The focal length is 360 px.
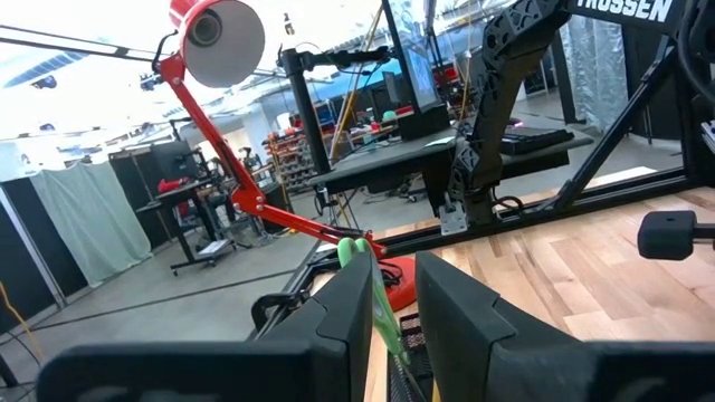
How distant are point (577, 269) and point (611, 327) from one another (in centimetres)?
12.7

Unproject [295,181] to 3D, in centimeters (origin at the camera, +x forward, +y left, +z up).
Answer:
(449.0, 80.6, 29.1)

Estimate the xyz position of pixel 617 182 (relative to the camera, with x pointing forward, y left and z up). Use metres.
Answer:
(0.691, -0.495, 0.043)

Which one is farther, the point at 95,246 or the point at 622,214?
the point at 95,246

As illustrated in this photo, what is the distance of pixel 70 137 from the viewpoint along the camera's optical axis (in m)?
4.476

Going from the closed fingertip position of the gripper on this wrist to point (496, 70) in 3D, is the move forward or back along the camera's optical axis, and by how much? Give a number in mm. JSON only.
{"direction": "forward", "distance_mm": 379}

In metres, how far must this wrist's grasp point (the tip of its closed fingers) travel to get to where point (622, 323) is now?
0.400

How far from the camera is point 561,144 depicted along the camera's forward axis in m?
0.956

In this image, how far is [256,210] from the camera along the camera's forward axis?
58.2cm

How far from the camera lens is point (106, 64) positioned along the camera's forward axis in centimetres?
447.6

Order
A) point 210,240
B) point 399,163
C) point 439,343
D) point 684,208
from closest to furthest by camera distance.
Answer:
1. point 439,343
2. point 684,208
3. point 399,163
4. point 210,240

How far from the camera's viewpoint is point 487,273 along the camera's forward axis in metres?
0.571

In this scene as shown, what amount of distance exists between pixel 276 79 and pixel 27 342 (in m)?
3.922

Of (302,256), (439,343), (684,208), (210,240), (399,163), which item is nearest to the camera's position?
(439,343)

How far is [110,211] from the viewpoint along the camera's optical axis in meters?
4.559

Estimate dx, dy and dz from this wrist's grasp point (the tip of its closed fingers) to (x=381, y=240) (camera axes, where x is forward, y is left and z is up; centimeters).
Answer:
(70.1, -3.7, -6.1)

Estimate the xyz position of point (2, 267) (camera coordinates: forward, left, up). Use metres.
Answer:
(3.620, 3.612, -0.632)

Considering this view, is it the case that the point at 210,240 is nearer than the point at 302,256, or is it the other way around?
the point at 302,256

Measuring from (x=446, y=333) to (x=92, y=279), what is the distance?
542.7cm

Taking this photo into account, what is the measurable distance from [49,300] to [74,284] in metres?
0.308

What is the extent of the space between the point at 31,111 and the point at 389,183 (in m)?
5.106

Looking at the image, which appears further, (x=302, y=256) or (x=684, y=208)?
(x=302, y=256)

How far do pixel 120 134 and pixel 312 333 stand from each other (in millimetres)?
5772

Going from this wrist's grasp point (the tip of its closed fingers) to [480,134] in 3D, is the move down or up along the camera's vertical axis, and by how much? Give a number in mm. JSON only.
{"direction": "up", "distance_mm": 131}

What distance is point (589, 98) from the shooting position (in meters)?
3.700

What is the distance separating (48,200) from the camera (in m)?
4.098

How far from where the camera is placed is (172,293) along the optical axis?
3.697 metres
